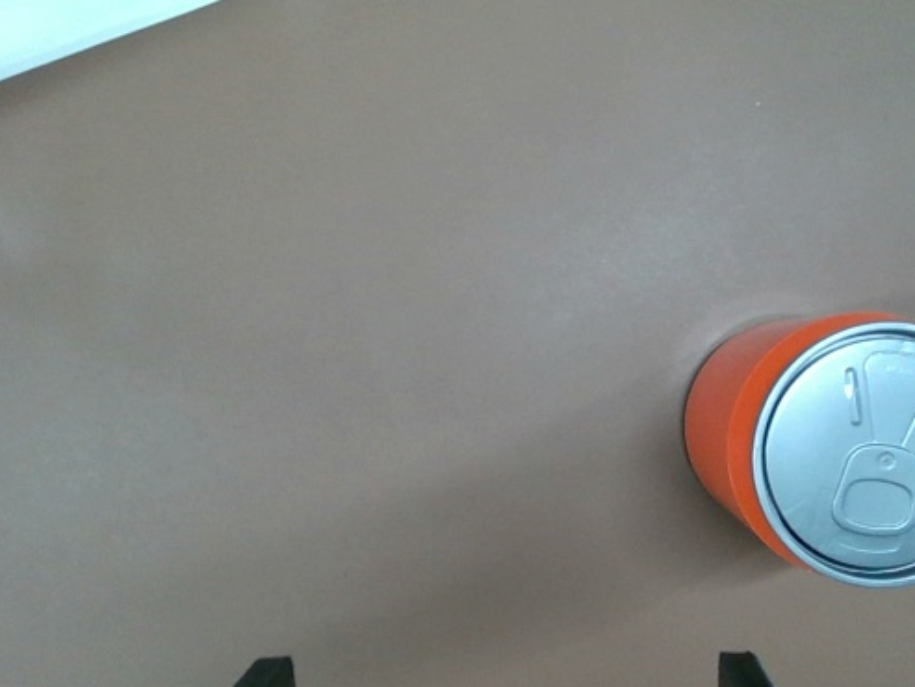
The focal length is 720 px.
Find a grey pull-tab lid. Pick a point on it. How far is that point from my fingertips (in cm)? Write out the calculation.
Where the fingertips would meet: at (508, 665), depth ≈ 16.4 cm
Grey pull-tab lid: at (888, 429), depth ≈ 43.6 cm
Forward = object depth − fingertip depth = 43.6 − 16.4 = 27.2 cm
Right of the fingertips ≈ 21.3 cm
Down from the fingertips ≈ -4.4 cm
Total distance = √(forward² + right² + down²) = √(27.2² + 21.3² + (-4.4)²) = 34.8 cm
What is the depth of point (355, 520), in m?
0.649
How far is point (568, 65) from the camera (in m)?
0.616
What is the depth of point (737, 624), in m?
0.652
